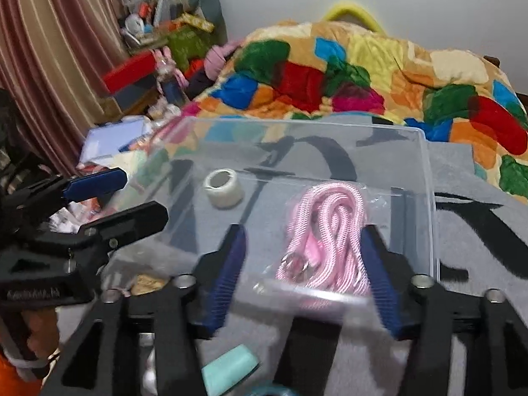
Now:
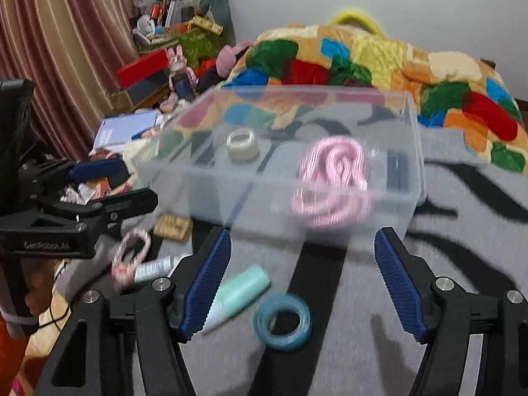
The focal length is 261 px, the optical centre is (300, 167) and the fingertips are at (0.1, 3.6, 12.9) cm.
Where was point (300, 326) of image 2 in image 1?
out of view
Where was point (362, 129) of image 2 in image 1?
[361, 151]
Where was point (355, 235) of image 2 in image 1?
[351, 310]
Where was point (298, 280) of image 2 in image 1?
[286, 366]
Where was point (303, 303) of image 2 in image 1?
[292, 392]
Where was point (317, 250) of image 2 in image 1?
[308, 327]
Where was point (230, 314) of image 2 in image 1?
[218, 394]
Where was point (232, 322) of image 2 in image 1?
out of view
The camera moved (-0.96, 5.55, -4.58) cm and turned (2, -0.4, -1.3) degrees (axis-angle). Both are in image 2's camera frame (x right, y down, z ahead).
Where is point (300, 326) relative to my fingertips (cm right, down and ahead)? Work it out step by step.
Match in image 1: out of view, so can't triangulate
Depth ≈ 14.7 cm
Right of the camera ≈ 0.0 cm
Down from the camera ≈ 10.3 cm
From the fingertips = (right, down, depth) - fingertips = (0.0, 10.3, 14.7) - (0.1, 3.6, 12.9) = (-0.1, 6.7, 1.8) cm
Is that point where the fingertips would close? no
